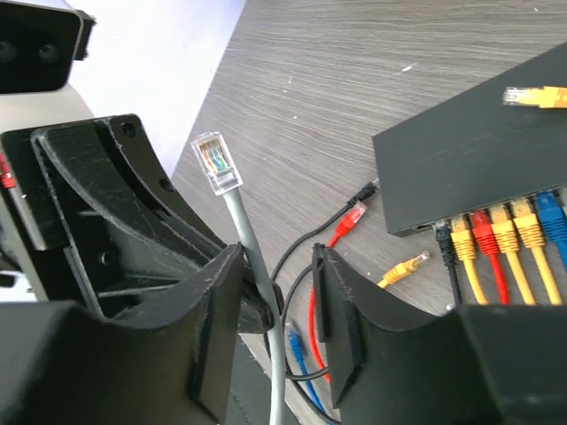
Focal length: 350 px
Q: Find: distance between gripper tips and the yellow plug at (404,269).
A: 18.4cm in a straight line.
